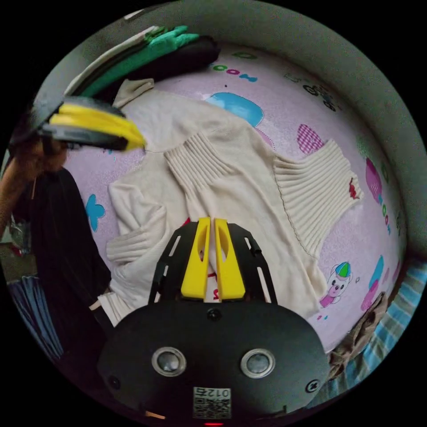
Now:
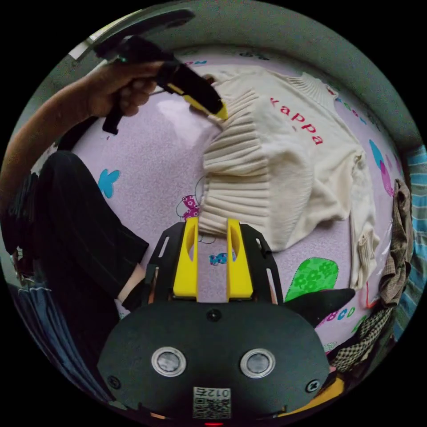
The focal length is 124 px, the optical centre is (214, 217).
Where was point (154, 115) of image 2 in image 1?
[151, 151]
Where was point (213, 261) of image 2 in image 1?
hidden
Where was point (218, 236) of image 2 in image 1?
hidden
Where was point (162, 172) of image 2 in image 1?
hidden
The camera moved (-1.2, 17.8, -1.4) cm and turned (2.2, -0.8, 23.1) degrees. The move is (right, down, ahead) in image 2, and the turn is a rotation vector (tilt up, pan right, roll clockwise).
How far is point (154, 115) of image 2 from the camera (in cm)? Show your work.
Match in image 1: (151, 151)
Lens distortion: too large to triangulate
Estimated depth ≈ 21.7 cm
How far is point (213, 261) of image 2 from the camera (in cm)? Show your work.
Match in image 1: hidden, so can't triangulate
Estimated depth ≈ 19.3 cm
